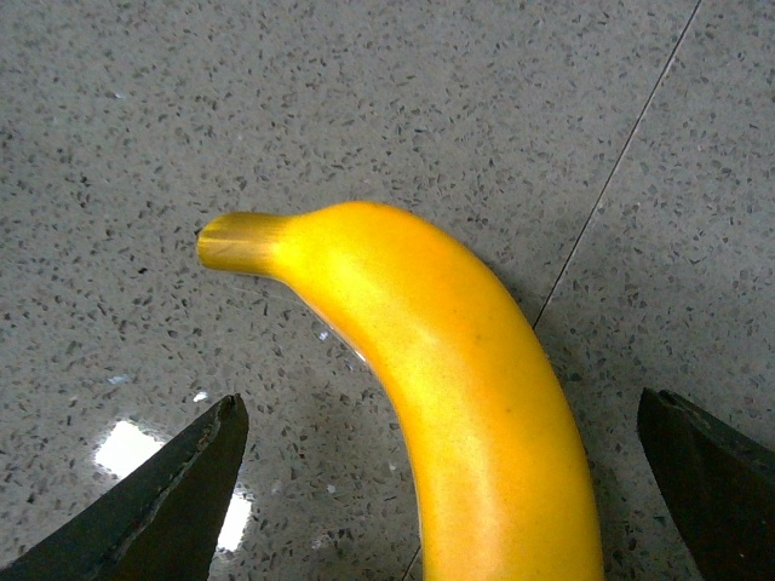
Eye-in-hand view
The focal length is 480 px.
Q1. Specify the displacement of the fingertips to the banana, resolved along the gripper's left-right, up-down and forward-back axes.
A1. 0.2 in to the right; 0.4 in up; 0.3 in forward

